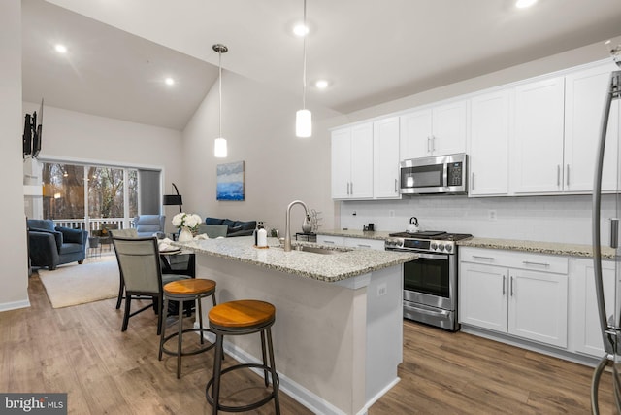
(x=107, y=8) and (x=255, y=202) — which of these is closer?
(x=107, y=8)

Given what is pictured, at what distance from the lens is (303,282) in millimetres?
1963

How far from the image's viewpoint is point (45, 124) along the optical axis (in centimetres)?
652

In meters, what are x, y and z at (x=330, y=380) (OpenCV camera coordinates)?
(0.12, 1.02, 1.82)

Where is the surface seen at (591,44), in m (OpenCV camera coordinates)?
(2.54, -1.48, 2.79)

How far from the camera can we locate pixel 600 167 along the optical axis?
114cm

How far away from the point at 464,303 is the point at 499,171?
1.33 meters

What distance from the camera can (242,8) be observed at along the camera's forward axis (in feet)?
7.69

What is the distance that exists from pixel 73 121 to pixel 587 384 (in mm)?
9188

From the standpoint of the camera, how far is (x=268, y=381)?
217 centimetres

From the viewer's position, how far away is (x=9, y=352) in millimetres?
2648

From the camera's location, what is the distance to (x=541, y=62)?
3053 millimetres

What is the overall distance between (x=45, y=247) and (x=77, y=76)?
3424mm

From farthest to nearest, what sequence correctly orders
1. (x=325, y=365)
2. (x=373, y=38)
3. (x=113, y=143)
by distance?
(x=113, y=143) → (x=373, y=38) → (x=325, y=365)

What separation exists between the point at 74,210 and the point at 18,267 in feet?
14.5

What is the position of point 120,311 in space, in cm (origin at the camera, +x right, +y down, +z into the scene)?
(-227, 124, 369)

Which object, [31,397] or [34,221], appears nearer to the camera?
[31,397]

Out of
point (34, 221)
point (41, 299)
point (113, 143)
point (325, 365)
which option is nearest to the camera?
point (325, 365)

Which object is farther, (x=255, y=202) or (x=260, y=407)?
(x=255, y=202)

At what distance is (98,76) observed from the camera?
20.9ft

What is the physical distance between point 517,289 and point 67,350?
12.9ft

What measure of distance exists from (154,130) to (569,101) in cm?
849

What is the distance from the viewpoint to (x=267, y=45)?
113 inches
